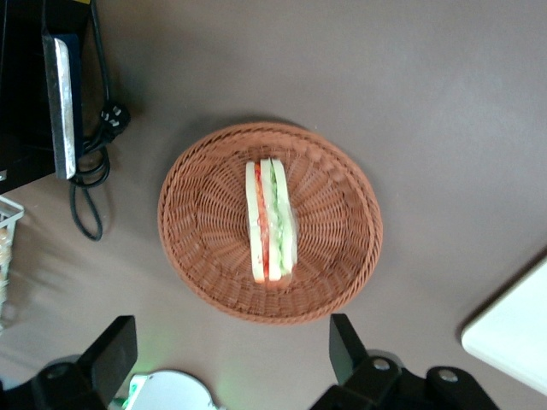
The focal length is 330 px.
At which pixel can you see a sandwich, and how far away, in cm? If something is missing from the image, reply skip.
<271, 220>, 38.2 centimeters

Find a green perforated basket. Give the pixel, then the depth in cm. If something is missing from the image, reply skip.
skip

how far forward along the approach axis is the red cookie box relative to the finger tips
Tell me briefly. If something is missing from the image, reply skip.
skip

